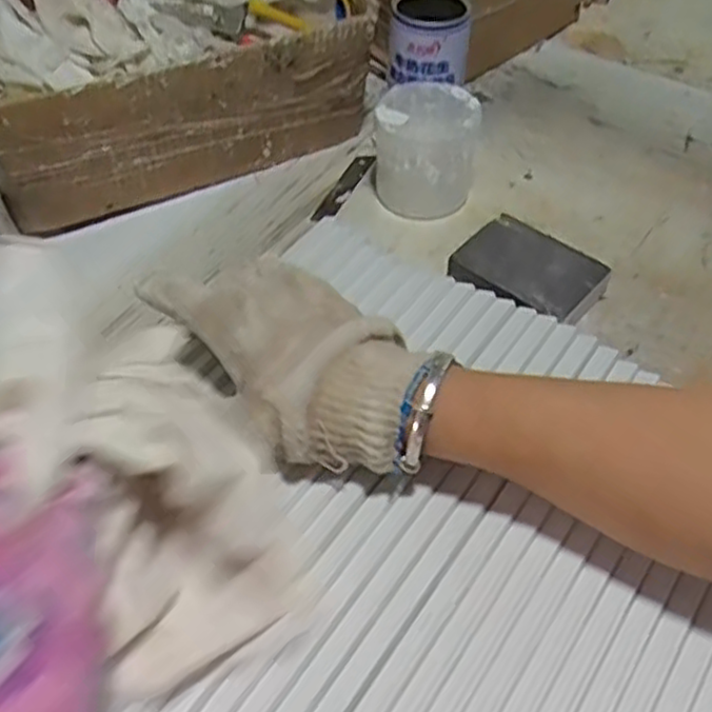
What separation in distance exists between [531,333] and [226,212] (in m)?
0.296

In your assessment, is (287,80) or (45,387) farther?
(287,80)

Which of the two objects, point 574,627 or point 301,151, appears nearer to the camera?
point 574,627

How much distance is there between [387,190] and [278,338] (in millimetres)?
299

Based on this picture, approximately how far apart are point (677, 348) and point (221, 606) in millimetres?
364

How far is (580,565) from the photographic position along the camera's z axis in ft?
1.198

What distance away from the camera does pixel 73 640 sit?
275 millimetres

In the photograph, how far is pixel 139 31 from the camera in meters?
0.662

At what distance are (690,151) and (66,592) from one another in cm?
63.3

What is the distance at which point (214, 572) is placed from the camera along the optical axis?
358 mm

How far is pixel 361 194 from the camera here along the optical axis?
64.8cm

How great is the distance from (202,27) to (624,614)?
22.47 inches

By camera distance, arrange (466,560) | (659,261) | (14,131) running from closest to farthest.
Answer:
1. (466,560)
2. (14,131)
3. (659,261)

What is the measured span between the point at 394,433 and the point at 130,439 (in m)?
0.120

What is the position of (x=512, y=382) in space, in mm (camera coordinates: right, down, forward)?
(75, 13, 367)

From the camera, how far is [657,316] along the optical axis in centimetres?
55.9

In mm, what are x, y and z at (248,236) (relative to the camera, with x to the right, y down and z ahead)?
(-87, -96, 622)

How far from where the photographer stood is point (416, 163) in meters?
0.590

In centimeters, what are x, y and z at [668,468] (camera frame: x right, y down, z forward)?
(12.4, 4.5, 30.6)

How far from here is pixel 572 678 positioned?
346mm

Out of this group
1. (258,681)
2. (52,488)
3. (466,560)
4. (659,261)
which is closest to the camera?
(52,488)

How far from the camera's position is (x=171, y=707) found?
329 millimetres
